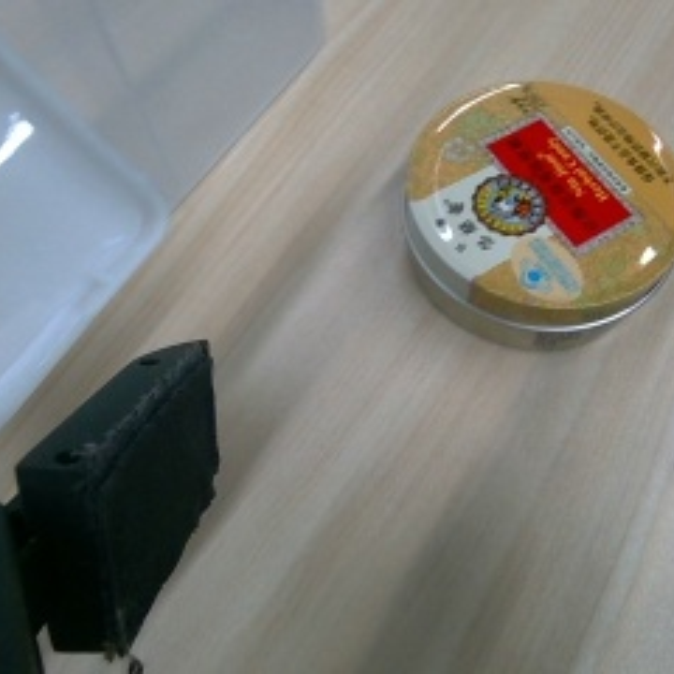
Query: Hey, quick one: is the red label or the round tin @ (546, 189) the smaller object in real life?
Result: The red label
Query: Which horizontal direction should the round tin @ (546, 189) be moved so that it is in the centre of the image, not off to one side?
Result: Left
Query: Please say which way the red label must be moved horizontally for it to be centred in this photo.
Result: Left
